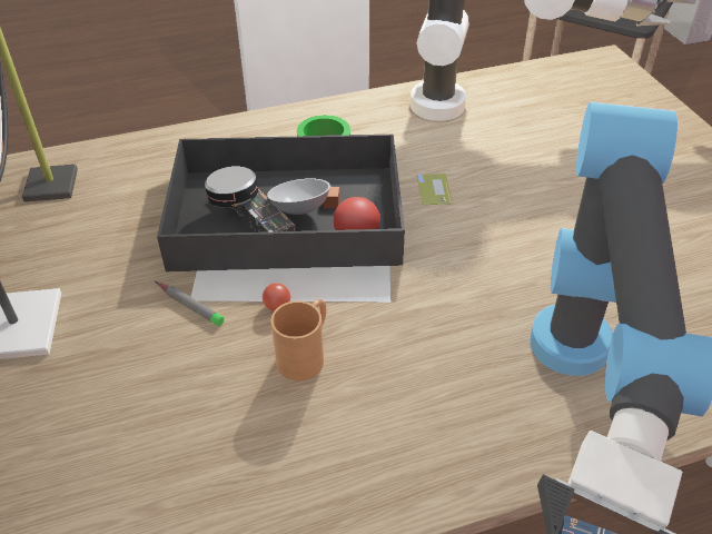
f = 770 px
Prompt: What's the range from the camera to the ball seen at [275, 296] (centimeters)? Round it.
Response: 113

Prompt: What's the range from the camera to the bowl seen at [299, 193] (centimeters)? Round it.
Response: 132

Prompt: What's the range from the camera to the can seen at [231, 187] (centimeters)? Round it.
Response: 124

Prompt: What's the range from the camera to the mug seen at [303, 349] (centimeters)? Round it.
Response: 102

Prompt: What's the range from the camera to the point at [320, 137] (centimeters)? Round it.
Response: 136

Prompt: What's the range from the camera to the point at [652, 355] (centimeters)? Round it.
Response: 79

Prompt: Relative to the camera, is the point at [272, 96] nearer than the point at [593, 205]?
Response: No

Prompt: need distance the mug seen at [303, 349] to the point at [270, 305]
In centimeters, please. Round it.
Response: 14

